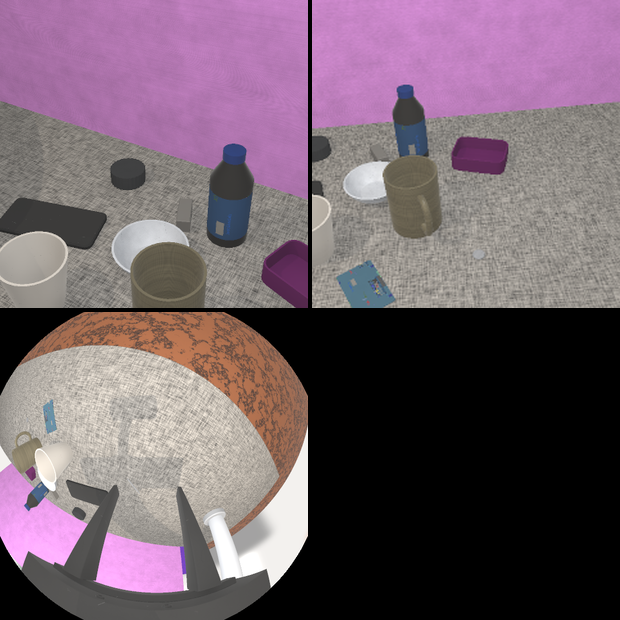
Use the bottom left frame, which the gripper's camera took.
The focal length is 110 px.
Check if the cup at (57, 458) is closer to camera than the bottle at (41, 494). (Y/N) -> Y
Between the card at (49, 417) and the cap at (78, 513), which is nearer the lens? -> the card
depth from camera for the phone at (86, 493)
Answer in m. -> approx. 0.263 m
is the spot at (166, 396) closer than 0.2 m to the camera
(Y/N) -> Y
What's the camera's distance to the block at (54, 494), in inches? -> approx. 10.8 in
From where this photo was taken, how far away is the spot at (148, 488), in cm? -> approx. 25.4 cm
